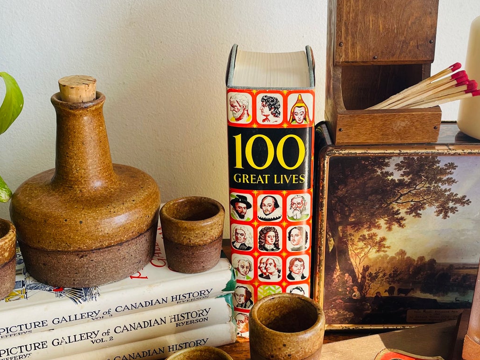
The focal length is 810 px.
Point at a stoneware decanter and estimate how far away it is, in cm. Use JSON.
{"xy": [84, 201], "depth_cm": 69.1}
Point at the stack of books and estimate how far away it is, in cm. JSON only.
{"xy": [91, 326], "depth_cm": 69.4}
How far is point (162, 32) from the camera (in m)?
0.845
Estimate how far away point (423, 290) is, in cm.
76.7
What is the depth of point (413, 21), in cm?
73.3
